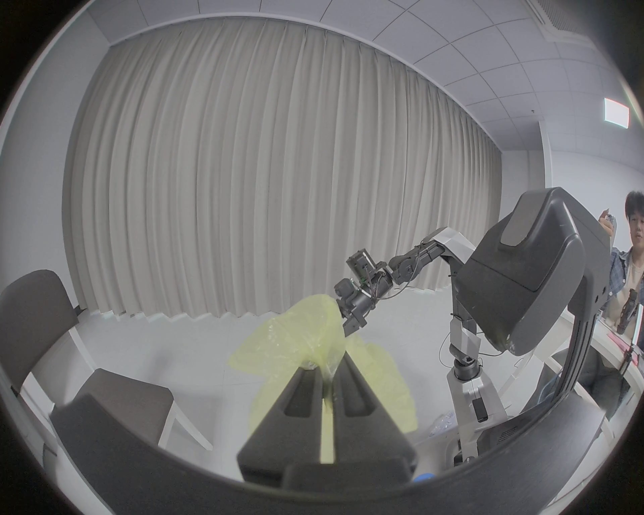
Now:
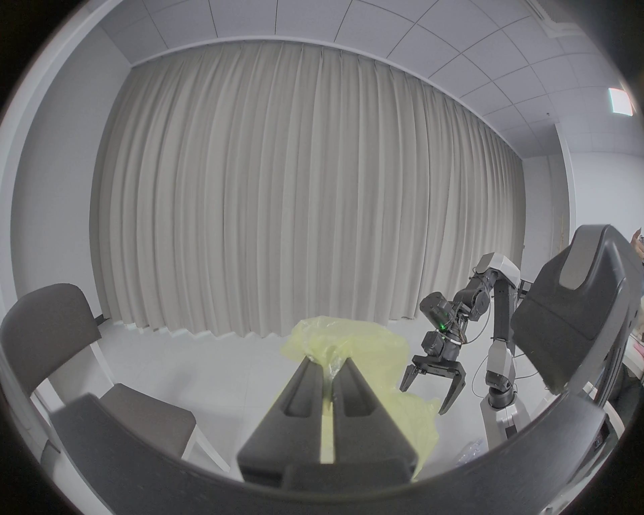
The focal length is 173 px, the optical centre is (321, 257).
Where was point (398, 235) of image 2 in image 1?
[372, 217]
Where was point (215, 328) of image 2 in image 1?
[190, 310]
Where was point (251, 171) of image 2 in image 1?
[226, 149]
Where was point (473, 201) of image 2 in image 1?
[448, 188]
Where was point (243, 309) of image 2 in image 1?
[218, 289]
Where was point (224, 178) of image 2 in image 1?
[198, 156]
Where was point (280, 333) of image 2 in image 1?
[255, 312]
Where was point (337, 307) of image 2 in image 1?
[311, 286]
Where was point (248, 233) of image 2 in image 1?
[221, 212]
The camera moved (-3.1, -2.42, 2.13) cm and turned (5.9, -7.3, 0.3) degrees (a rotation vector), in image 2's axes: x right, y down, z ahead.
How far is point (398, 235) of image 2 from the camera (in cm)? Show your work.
Same point in image 1: (372, 217)
Lens distortion: small
Corrected for the turn = (372, 217) rotated by (-5.9, 7.3, -0.3) degrees = (396, 234)
Shift in x = 396 - 398 = -2 px, too small to triangulate
Estimated depth ~ 142.2 cm
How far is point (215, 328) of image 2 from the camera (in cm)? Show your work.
Same point in image 1: (190, 310)
Lens distortion: too large to triangulate
Estimated depth ~ 126.4 cm
